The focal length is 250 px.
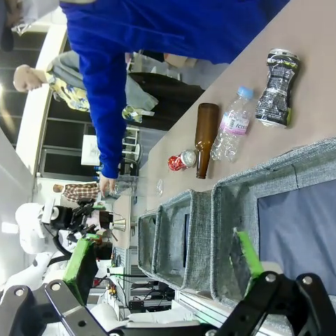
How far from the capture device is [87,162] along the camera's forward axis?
4.850 m

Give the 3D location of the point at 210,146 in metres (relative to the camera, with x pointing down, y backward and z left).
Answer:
(-0.054, -0.639, -0.108)

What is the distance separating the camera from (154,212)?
2.832 feet

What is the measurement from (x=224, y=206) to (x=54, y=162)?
5856mm

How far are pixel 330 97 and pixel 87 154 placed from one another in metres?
4.917

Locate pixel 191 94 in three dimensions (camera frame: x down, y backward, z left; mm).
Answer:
(-421, -1421, -137)

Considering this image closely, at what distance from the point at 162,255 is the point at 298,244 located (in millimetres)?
488

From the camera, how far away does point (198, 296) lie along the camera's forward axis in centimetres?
62.2

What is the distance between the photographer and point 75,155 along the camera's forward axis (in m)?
5.693

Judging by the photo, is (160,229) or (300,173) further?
(160,229)

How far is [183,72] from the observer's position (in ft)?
10.961

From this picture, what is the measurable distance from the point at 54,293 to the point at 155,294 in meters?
2.222

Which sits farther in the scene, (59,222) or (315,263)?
(59,222)

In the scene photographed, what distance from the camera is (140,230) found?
979 mm

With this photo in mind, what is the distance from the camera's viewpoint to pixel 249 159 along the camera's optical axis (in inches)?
19.95

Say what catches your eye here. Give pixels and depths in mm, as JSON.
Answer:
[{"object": "silver can", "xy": [278, 87], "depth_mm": 377}]

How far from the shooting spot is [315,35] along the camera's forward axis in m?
0.331

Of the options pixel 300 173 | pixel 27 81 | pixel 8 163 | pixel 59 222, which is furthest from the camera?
pixel 8 163
